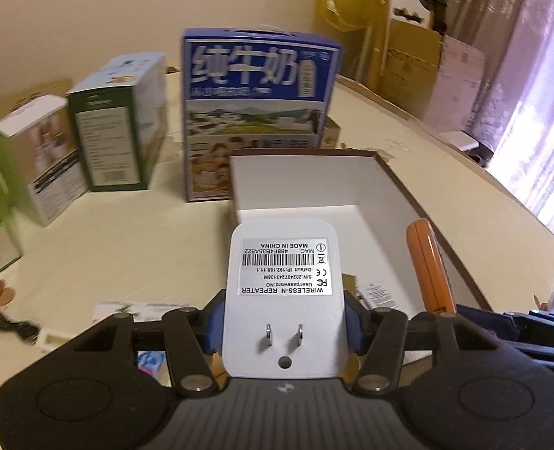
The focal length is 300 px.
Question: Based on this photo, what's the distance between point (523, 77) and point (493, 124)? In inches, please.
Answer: 14.2

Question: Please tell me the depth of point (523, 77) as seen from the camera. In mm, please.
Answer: 1031

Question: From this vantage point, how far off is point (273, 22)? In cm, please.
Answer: 109.9

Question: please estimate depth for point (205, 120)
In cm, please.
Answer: 41.4

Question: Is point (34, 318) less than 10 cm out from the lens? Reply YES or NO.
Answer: NO

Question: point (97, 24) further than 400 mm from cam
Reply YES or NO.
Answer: YES

